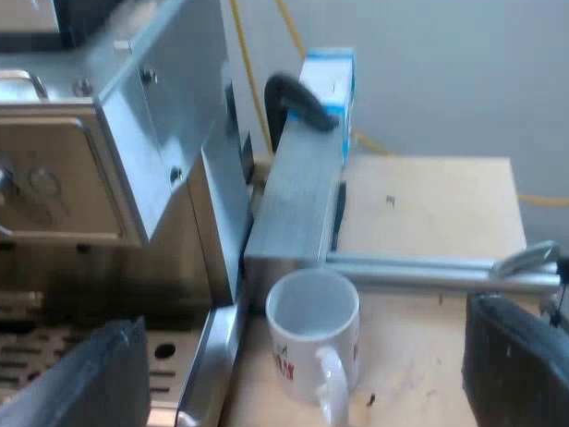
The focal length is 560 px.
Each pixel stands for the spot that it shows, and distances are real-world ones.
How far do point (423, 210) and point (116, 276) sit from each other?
39.8 centimetres

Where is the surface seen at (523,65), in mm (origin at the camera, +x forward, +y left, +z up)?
(1207, -507, 315)

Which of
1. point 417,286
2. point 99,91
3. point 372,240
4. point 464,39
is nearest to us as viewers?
point 99,91

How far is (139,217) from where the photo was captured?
1.156 ft

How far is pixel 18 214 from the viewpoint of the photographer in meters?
0.359

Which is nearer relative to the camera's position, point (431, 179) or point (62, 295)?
point (62, 295)

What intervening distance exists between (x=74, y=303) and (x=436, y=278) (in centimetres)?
37.3

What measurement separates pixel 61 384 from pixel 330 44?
1265mm

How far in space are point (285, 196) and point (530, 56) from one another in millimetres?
812

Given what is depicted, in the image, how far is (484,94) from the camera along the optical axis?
4.160ft

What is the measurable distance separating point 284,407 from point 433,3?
94.4 centimetres

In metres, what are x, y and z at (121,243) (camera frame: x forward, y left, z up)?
(0.363, 0.104, -0.019)

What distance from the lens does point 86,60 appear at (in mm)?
342

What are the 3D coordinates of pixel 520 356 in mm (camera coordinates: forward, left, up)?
(87, -36, -22)

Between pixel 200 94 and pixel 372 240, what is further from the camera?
pixel 372 240

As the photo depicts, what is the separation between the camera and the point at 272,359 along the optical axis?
56.3cm

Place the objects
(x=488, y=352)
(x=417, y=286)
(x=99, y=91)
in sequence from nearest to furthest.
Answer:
(x=488, y=352) → (x=99, y=91) → (x=417, y=286)

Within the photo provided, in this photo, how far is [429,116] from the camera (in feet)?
4.360

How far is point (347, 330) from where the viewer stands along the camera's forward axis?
468 millimetres

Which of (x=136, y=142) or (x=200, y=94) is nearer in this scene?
(x=136, y=142)

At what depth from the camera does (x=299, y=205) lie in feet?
2.069

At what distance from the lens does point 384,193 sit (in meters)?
0.774

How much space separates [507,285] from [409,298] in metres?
0.101
